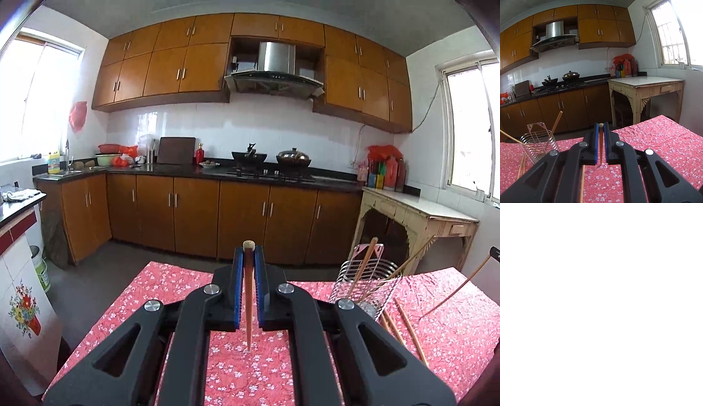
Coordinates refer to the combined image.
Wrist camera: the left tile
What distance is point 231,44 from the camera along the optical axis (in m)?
1.350

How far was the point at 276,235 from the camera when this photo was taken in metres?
1.519

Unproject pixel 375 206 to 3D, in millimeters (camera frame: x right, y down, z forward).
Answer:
(901, 23, 1171)

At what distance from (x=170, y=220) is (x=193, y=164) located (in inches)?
26.24

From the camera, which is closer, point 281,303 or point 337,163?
point 281,303

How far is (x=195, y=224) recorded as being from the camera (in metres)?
1.517

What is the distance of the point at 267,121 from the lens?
1836mm

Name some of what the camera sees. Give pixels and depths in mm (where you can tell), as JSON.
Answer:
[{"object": "red flowered tablecloth", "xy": [163, 291], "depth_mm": 373}, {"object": "brown wooden chopstick", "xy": [248, 300]}, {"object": "wire utensil holder", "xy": [366, 281]}]

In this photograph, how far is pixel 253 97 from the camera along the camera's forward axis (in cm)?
178.2

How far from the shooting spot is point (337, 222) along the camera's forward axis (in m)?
1.480

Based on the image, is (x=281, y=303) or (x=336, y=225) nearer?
(x=281, y=303)

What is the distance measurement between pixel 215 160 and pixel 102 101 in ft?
5.041

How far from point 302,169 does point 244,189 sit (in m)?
0.588

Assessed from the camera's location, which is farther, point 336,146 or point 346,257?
point 336,146

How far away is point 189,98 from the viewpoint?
1.630 meters

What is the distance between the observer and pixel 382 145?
176.0 cm

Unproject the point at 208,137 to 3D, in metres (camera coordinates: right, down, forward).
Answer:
(-0.424, -0.673, 1.893)

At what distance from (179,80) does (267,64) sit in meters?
0.810
